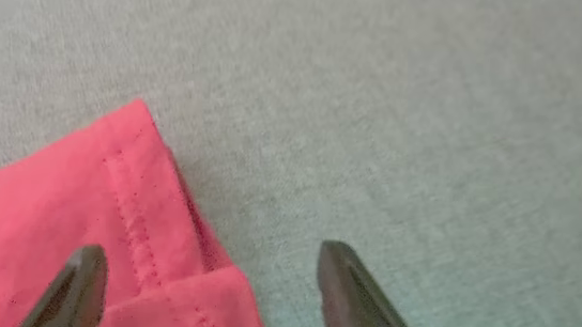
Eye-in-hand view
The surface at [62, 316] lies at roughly 0.081 meters from the camera.
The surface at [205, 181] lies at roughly 0.161 meters from the camera.
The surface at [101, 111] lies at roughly 0.182 meters from the camera.
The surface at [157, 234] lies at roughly 0.124 meters from the camera.
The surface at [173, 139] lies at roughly 0.173 meters from the camera.
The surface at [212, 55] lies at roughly 0.200 meters from the camera.
